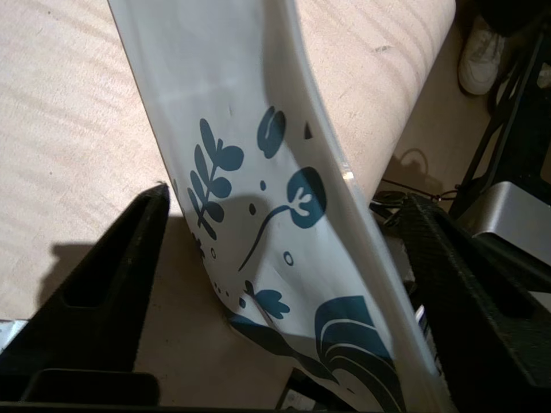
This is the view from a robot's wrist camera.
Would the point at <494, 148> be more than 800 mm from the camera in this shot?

no

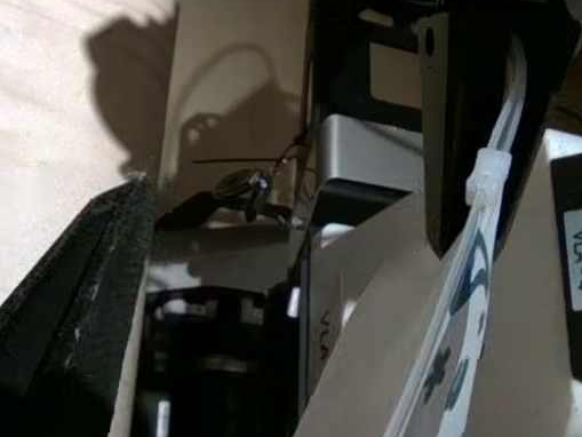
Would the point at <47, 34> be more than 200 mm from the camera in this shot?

yes

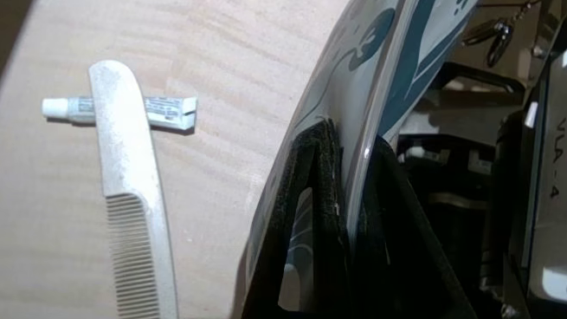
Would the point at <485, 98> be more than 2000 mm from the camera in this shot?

no

